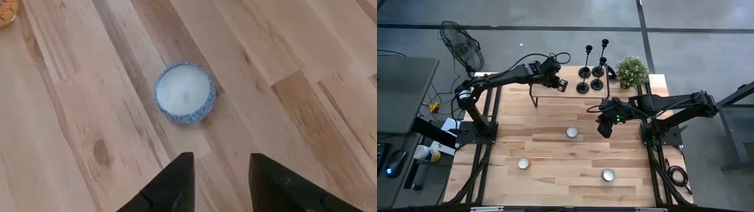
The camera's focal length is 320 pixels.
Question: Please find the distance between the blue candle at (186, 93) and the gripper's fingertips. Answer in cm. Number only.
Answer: 22

